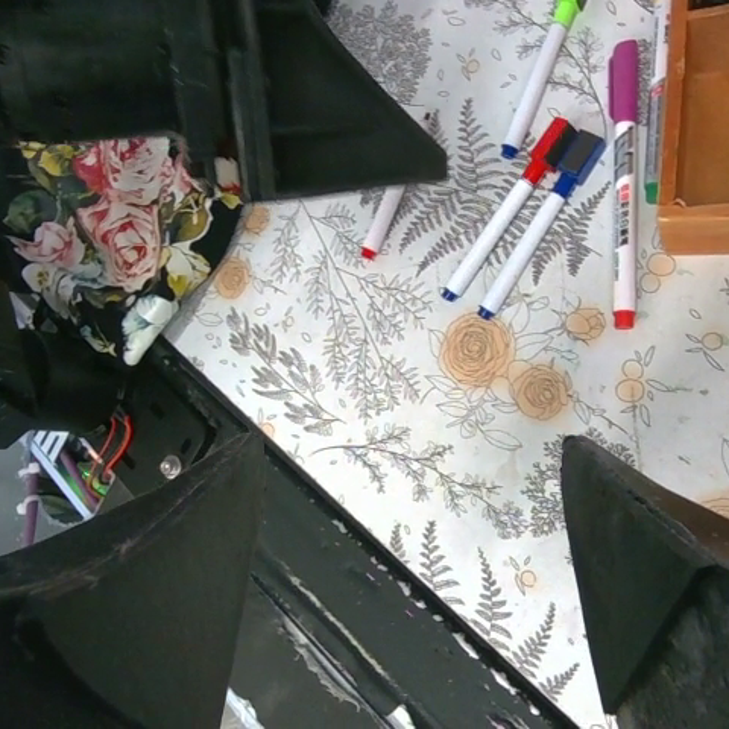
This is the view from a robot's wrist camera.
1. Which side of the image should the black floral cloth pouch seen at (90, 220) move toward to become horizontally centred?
right
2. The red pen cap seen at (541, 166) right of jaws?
Yes
